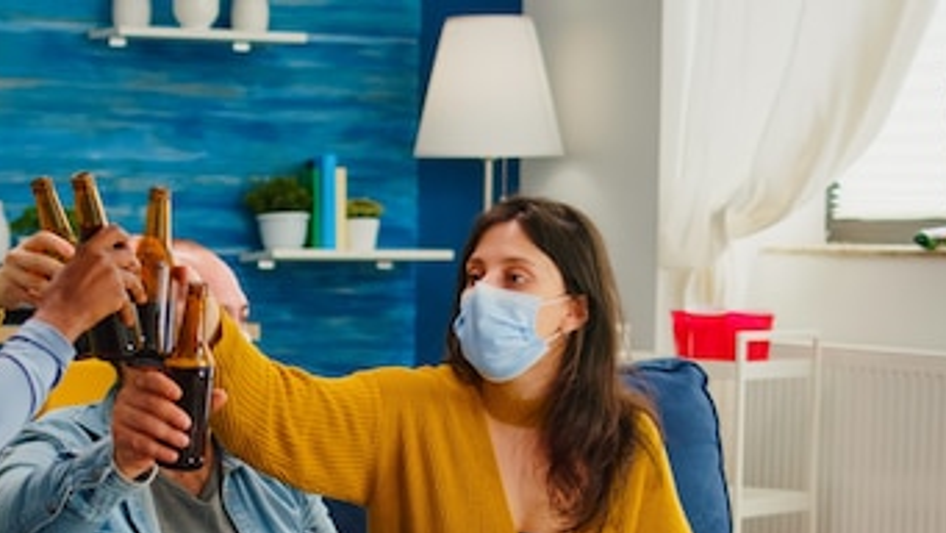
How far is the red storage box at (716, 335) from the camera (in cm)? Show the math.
Opposite edges: (671, 326), (773, 326)
Real size: about 22.9 cm
Apparent size = 773 - 671 = 102 px
Focal length: about 2260 px
Distance from the camera = focal length * real size / apparent size = 2260 * 22.9 / 102 = 507.4 cm
